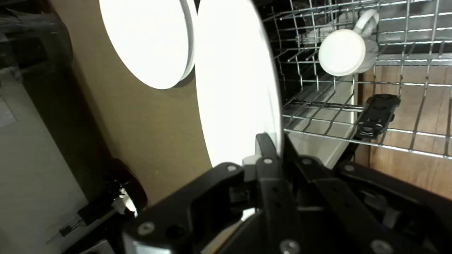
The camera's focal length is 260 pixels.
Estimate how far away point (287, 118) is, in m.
0.56
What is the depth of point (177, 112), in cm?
50.9
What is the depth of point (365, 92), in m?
1.16
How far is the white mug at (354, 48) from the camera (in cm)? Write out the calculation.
Physical size ≈ 9.1 cm
Opposite edges: (342, 29), (368, 69)
Apparent size = √((368 - 342)² + (69 - 29)²) = 48 px
Distance = focal length × physical size / apparent size = 260 × 9.1 / 48 = 49.3 cm
